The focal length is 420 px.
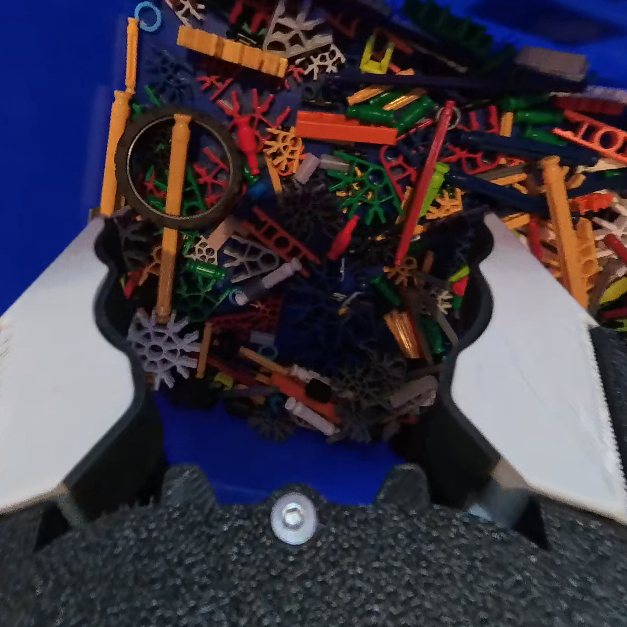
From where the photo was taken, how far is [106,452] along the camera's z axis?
6.6cm

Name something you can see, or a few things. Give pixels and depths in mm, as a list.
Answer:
- black tyre (180, 168): 140 mm
- grey snowflake connector (161, 346): 184 mm

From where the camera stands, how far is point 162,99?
14.4cm

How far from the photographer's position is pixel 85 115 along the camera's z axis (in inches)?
5.04

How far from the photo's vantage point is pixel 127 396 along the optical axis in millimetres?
73

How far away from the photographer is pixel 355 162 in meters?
0.15

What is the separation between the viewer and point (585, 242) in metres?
0.17

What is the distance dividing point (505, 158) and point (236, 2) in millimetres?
114

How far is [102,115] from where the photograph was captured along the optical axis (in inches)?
5.39

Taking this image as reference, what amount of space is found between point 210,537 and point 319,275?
132 mm

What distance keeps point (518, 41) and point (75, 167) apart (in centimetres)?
15.8

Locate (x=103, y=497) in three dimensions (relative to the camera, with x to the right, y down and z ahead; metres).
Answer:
(-0.032, 0.027, 0.068)

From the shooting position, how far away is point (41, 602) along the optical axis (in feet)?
0.16

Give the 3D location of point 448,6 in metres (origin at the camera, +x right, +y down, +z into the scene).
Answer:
(0.042, -0.098, 0.119)

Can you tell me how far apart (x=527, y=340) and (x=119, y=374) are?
0.08 metres
